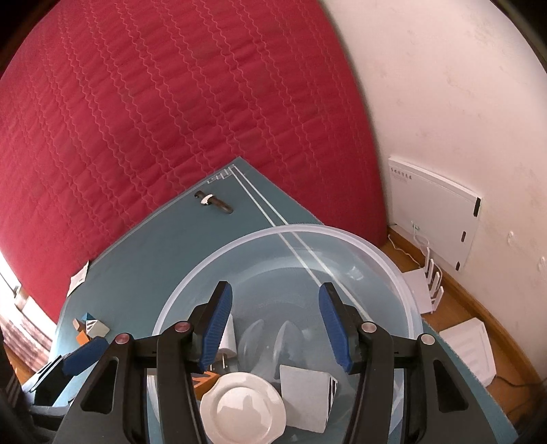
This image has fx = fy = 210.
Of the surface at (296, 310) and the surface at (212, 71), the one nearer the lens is the surface at (296, 310).
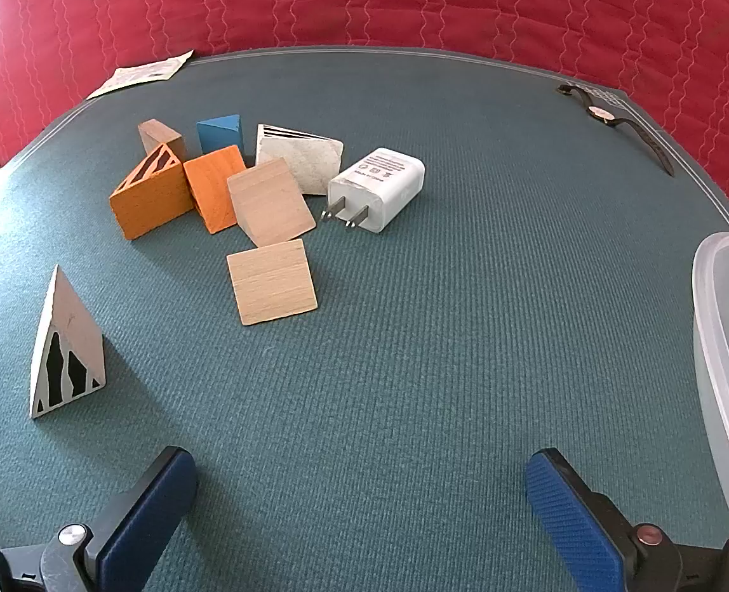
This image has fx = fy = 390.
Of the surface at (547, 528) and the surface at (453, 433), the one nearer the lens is the surface at (547, 528).
